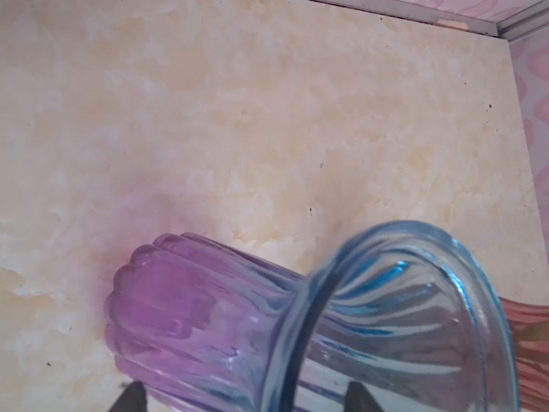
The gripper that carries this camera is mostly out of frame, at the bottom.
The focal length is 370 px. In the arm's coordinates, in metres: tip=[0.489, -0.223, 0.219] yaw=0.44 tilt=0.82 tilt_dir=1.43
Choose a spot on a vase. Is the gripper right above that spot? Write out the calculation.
Vase: pixel (277, 372)
Spot straight below the gripper: (245, 400)
Gap right in the picture ≈ -0.001 m
Gap up in the picture ≈ 0.009 m
Picture right, in the arm's axes = (cos(yaw), sin(yaw)) = (cos(0.44), sin(0.44)) = (0.905, 0.426)
Picture up, in the arm's axes = (-sin(yaw), cos(yaw)) = (-0.426, 0.905)
Move = gap right × picture right + gap up × picture up = -0.001 × (0.905, 0.426) + 0.009 × (-0.426, 0.905) = (-0.005, 0.008) m
Target = tip + move = (0.489, -0.223) + (-0.005, 0.008) = (0.484, -0.215) m
Length of the move = √((-0.005)² + 0.008²) = 0.009 m
Lined up (within 0.02 m)? 0.009 < 0.02, so yes
